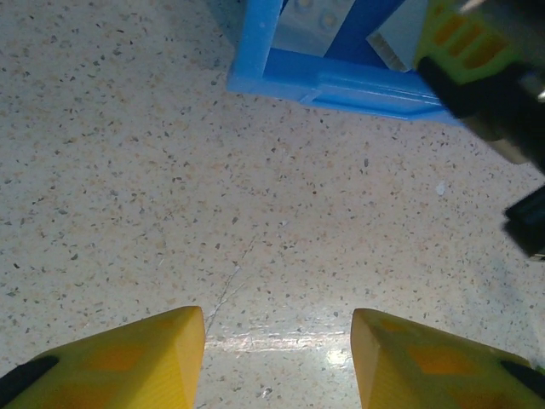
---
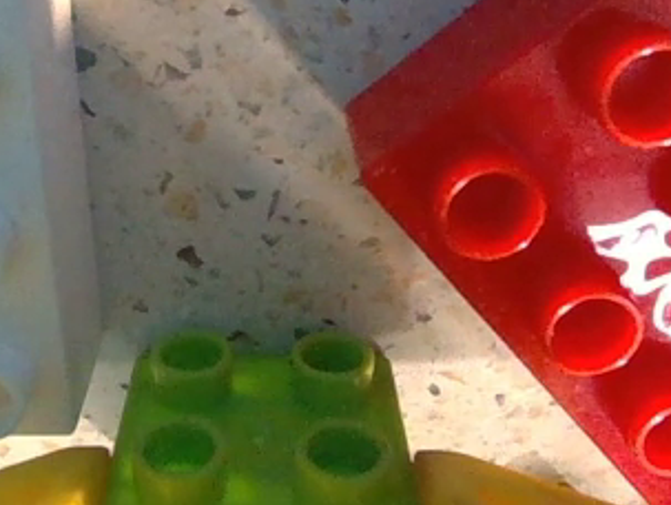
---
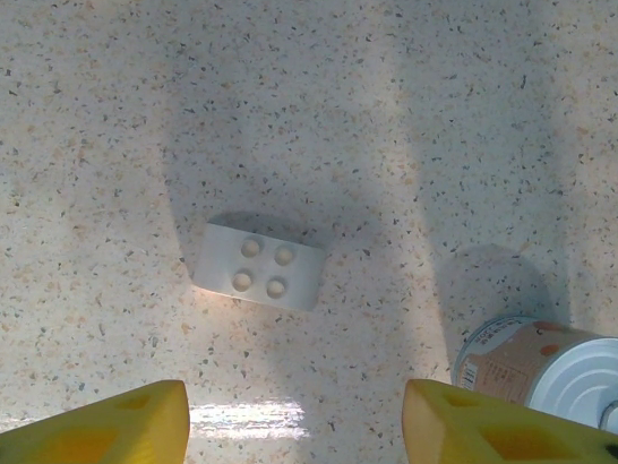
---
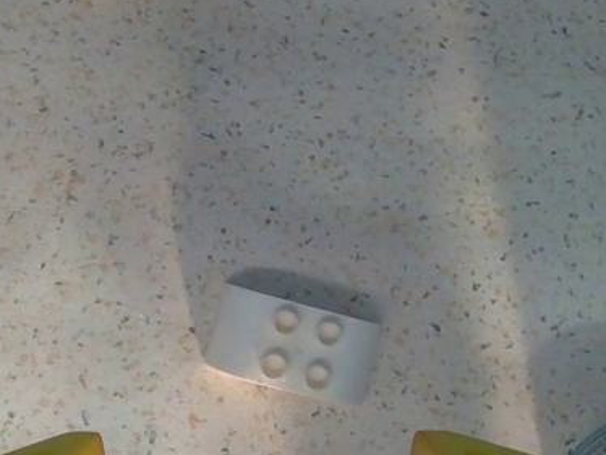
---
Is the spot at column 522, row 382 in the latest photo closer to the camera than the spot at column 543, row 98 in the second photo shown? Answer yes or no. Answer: no
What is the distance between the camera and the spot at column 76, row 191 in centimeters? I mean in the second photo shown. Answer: 9.0 centimeters
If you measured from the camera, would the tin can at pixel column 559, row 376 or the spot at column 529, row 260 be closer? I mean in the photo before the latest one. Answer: the tin can at pixel column 559, row 376
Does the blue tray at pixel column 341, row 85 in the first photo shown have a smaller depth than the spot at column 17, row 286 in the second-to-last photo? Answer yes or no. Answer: yes
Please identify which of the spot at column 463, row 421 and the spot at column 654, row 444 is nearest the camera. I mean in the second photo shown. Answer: the spot at column 654, row 444
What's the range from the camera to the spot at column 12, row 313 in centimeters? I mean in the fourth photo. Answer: 23.4 centimeters
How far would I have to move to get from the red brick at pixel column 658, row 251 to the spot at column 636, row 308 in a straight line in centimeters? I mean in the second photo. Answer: 0.6 centimeters
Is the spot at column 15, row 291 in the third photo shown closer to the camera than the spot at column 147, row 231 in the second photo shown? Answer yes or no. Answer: no
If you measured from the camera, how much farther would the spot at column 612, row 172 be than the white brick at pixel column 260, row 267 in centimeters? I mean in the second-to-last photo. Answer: 5.7 centimeters
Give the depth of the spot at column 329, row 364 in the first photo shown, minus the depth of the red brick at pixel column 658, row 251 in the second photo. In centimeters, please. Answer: 14.9 centimeters
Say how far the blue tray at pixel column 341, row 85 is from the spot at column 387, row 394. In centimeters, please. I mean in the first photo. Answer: 12.9 centimeters
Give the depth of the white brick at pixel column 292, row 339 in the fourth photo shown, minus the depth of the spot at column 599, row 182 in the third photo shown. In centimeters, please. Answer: -3.5 centimeters
